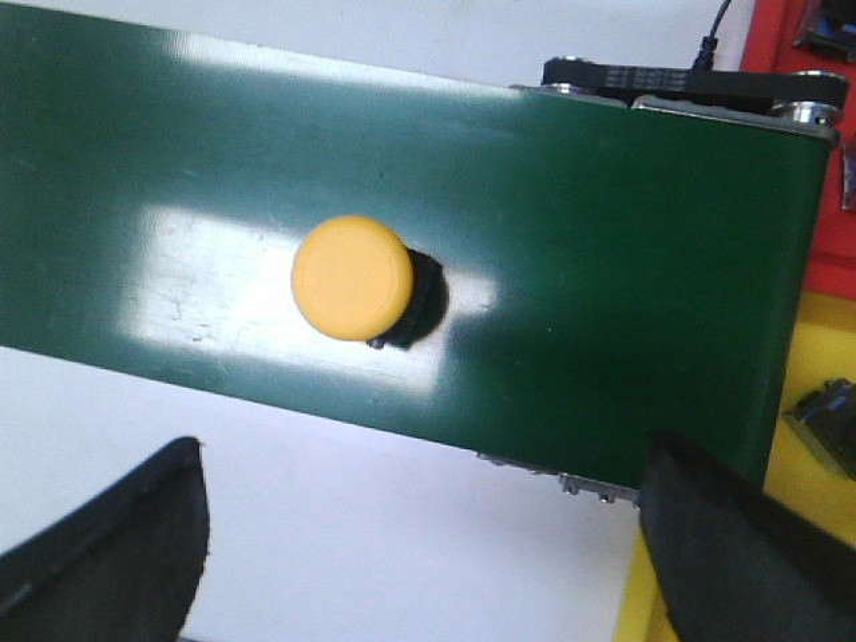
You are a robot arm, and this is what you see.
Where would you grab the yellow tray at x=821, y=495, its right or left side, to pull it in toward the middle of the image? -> left
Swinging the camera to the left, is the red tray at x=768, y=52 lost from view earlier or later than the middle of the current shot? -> earlier
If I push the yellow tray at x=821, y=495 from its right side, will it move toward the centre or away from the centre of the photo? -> toward the centre
